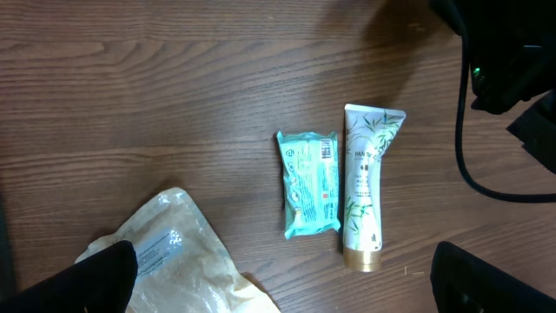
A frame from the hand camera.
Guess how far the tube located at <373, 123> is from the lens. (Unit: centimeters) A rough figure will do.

36 centimeters

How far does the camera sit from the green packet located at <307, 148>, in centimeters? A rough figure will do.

35 centimeters

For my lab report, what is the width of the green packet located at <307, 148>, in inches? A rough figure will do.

3 inches

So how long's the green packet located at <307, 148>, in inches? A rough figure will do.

5 inches

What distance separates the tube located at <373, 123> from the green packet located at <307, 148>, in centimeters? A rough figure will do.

9 centimeters

